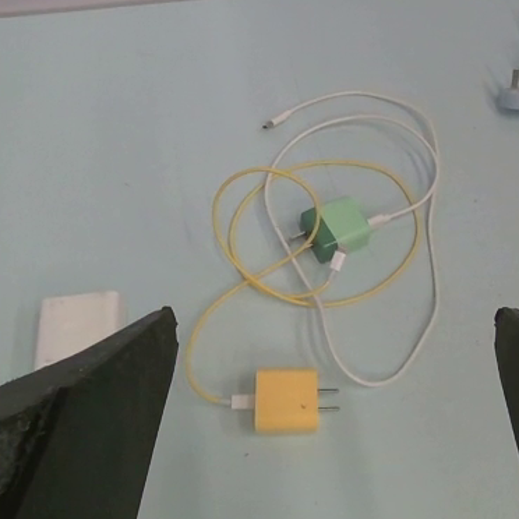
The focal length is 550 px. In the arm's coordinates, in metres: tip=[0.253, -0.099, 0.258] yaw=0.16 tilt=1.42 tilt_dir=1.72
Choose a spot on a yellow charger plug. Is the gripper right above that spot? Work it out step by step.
Yellow charger plug: at (288, 409)
Where the gripper would land: (315, 474)
Offset right in the picture ≈ -0.019 m
Offset up in the picture ≈ 0.037 m
Picture right, in the arm's axes = (cos(yaw), sin(yaw)) = (cos(0.16), sin(0.16)) = (0.987, 0.159)
Picture up, in the arm's axes = (-sin(yaw), cos(yaw)) = (-0.159, 0.987)
Move = offset right × picture right + offset up × picture up = -0.019 × (0.987, 0.159) + 0.037 × (-0.159, 0.987) = (-0.025, 0.033) m
Goal = tip + move = (0.253, -0.099) + (-0.025, 0.033) = (0.228, -0.066) m
Distance to move = √((-0.025)² + 0.033²) = 0.041 m
Lined up (within 0.02 m)? 0.041 ≥ 0.02, so no
